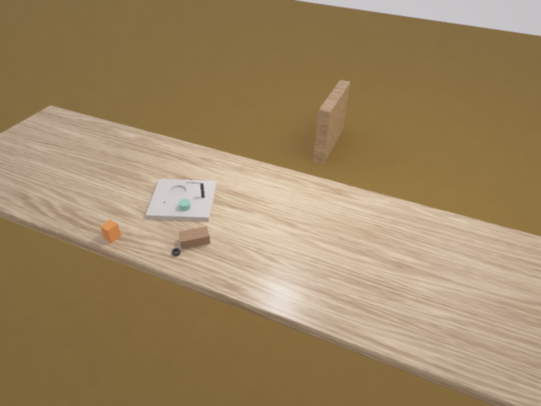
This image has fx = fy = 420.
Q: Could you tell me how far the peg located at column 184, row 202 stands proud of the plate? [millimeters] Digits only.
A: 18
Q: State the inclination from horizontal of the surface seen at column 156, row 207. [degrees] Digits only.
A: 0
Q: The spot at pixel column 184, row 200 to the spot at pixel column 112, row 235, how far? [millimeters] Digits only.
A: 204
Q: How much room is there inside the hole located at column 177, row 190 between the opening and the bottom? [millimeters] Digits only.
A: 7
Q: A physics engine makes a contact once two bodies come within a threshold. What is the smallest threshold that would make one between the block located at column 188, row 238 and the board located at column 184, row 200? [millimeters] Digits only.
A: 46
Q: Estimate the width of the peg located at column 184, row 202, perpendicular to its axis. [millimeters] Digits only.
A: 31
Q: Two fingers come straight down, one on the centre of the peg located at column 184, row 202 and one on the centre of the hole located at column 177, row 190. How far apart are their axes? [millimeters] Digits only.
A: 78
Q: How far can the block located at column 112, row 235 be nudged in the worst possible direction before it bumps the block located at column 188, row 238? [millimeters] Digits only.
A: 150
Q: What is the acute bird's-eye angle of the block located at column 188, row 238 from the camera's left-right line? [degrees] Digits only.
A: 18
